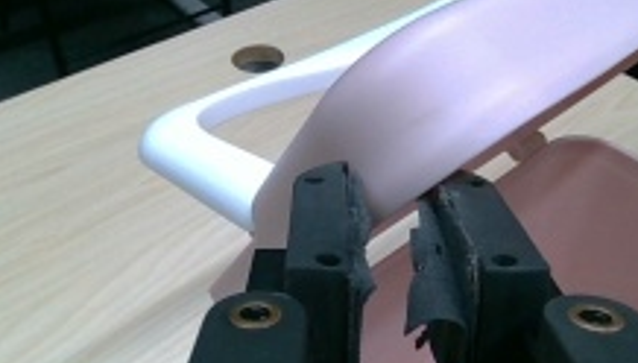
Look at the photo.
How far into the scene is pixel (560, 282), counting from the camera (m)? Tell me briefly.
Pixel (560, 282) sits 0.372 m from the camera.
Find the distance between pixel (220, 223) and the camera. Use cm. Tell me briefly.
Pixel (220, 223) has a depth from the camera of 44.5 cm.
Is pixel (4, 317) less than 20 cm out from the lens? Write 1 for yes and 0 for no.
0
